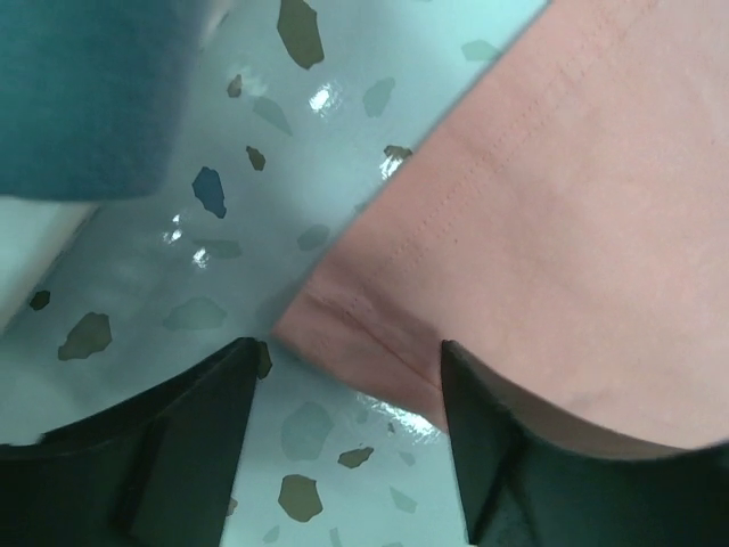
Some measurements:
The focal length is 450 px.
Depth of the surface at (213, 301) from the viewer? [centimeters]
Somewhere near 14.6 centimeters.

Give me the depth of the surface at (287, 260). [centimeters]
Estimated at 14.7 centimeters.

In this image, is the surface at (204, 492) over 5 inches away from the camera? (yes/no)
No.

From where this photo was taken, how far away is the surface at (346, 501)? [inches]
Looks like 6.6 inches.

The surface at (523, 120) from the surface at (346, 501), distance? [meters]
The distance is about 0.152 meters.

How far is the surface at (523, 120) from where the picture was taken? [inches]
That's 5.8 inches.

